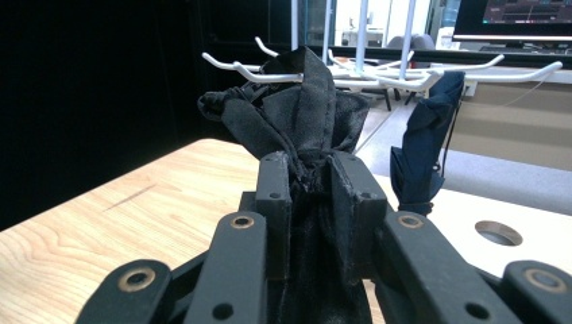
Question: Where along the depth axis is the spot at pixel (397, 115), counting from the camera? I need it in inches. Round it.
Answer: Approximately 116 inches.

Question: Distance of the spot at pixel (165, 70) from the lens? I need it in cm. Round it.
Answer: That's 128 centimeters.

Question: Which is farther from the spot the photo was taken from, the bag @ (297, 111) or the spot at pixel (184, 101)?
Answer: The spot at pixel (184, 101), by depth.

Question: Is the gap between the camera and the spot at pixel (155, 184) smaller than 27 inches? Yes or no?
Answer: Yes.

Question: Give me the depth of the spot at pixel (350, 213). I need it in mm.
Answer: Depth: 77 millimeters.

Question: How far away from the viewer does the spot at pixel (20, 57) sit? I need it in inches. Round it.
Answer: Its depth is about 34 inches.

